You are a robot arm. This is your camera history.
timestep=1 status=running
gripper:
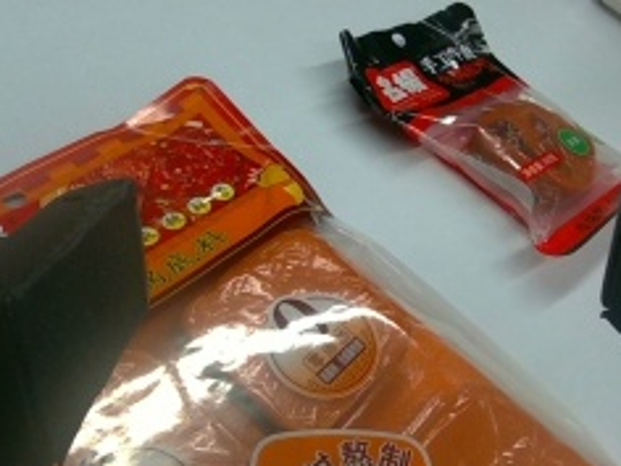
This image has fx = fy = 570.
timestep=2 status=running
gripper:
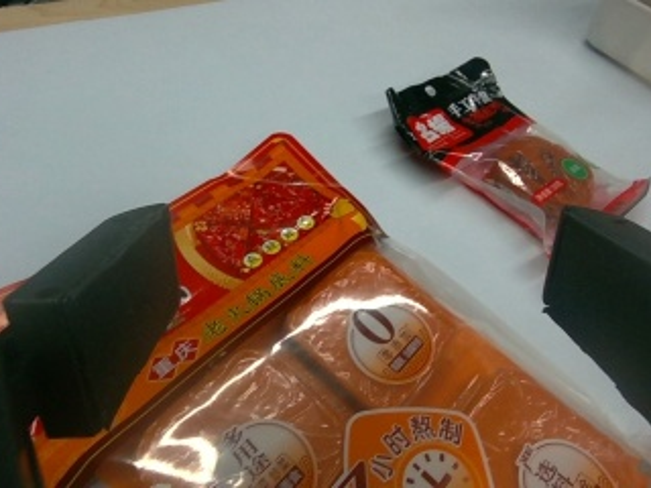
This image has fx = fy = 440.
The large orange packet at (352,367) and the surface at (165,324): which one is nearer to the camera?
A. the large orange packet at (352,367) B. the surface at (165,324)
B. the surface at (165,324)
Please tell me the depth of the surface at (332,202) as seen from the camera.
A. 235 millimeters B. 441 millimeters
A. 235 millimeters
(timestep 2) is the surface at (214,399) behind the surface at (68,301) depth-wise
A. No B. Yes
B. Yes
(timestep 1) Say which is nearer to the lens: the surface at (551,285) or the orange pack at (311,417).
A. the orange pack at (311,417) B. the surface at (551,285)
A. the orange pack at (311,417)
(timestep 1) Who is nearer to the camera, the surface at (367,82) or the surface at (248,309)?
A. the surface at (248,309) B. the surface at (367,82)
A. the surface at (248,309)
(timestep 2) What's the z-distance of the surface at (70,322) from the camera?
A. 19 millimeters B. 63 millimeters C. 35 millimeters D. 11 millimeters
B. 63 millimeters
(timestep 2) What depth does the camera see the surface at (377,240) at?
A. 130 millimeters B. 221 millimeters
B. 221 millimeters
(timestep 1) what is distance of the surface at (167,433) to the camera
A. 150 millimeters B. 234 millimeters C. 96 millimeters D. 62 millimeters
A. 150 millimeters
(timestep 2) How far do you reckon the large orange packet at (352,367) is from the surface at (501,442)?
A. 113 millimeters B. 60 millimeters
B. 60 millimeters
